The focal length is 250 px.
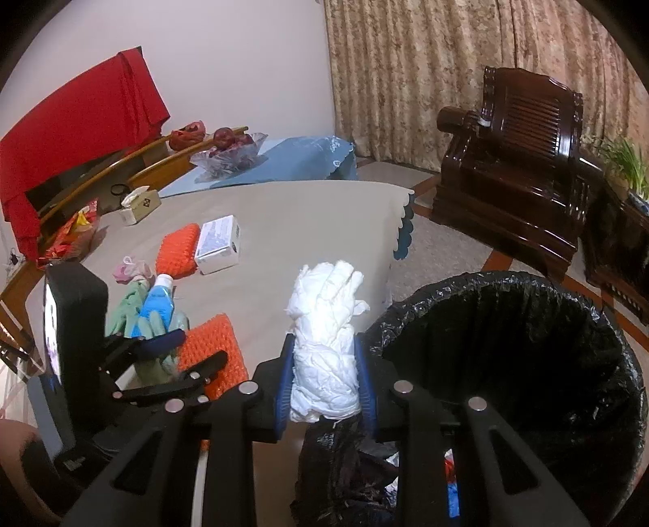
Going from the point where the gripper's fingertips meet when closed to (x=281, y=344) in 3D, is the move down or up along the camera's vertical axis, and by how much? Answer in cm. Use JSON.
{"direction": "down", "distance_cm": 2.7}

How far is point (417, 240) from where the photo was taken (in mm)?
1141

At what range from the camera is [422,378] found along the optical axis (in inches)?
8.93

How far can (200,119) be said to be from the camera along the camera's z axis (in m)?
1.395

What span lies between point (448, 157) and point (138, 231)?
4.187 feet

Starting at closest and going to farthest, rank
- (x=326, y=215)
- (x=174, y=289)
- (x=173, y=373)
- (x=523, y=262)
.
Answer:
(x=173, y=373)
(x=174, y=289)
(x=326, y=215)
(x=523, y=262)

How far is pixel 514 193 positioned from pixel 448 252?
1.412 ft

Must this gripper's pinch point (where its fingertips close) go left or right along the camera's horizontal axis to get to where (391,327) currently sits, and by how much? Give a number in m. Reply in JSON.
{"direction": "right", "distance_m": 0.050}

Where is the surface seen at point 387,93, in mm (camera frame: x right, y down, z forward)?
(546, -1587, 1687)

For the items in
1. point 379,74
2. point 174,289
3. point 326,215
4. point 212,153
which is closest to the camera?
point 174,289

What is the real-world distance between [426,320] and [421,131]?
6.925ft

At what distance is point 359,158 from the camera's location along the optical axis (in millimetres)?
2276

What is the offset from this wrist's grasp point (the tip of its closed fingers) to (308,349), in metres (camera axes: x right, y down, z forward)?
(-0.008, -0.005, -0.025)

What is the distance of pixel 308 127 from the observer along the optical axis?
209.9 centimetres

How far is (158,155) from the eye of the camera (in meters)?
1.179

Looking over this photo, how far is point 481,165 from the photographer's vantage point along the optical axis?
0.960 metres

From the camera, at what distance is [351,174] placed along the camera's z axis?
104.7 cm

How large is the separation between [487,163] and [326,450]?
1.394 m

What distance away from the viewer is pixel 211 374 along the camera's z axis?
0.545ft

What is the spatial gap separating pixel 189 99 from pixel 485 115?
199.3 centimetres

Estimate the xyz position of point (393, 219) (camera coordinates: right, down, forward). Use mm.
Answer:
(114, -93, 394)

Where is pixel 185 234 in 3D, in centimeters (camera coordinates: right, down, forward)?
(-21.6, -6.6, 34.3)

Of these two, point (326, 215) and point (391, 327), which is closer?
point (391, 327)

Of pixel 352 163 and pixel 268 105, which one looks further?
pixel 268 105

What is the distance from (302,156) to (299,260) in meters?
0.549

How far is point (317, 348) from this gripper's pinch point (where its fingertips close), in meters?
0.027
